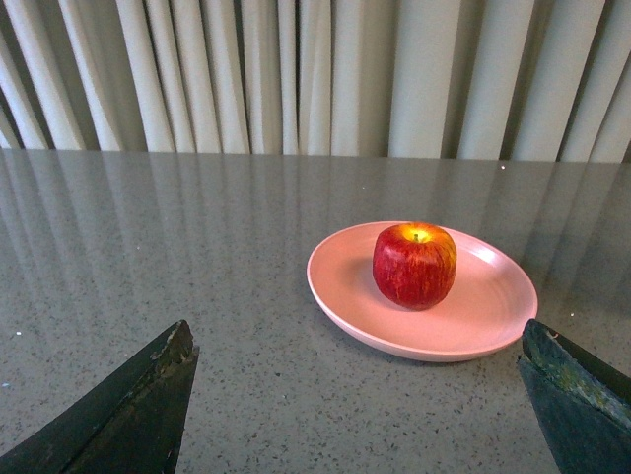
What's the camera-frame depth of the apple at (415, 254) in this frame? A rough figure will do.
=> 30 cm
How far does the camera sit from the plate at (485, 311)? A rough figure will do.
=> 34 cm
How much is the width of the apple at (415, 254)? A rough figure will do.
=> 7 cm
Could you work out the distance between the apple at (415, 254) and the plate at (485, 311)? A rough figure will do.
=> 9 cm
